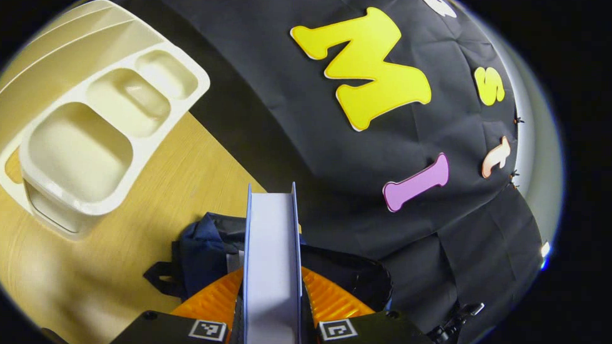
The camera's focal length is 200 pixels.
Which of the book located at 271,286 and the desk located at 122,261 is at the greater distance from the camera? The desk
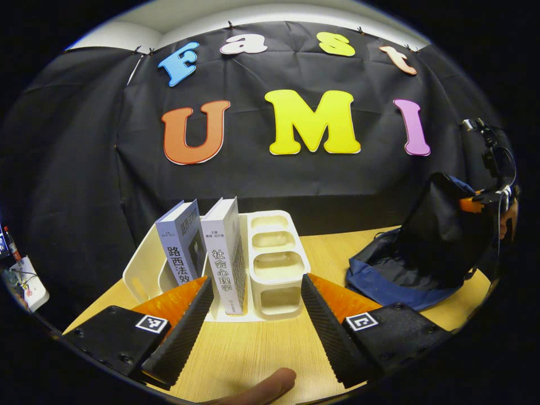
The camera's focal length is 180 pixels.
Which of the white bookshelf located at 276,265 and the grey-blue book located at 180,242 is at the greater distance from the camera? The white bookshelf
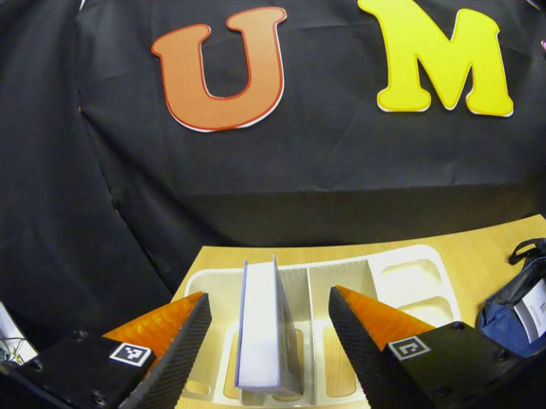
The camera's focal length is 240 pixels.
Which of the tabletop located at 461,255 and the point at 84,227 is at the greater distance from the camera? The point at 84,227
